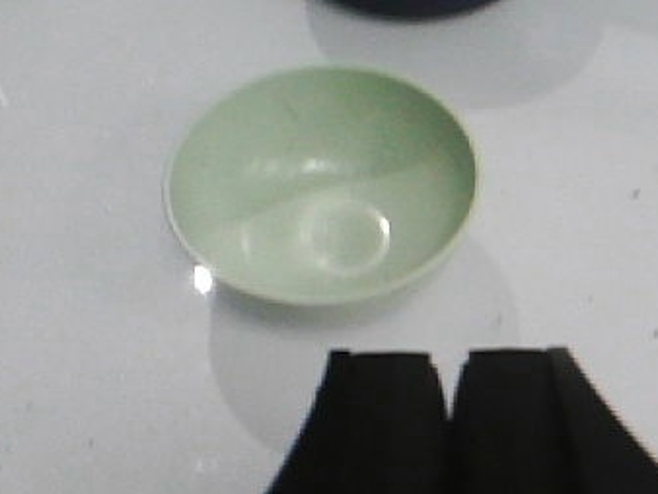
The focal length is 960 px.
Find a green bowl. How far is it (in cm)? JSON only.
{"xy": [324, 185], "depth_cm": 48.1}
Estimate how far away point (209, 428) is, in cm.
39.7
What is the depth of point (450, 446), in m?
0.101
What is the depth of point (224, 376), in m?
0.412
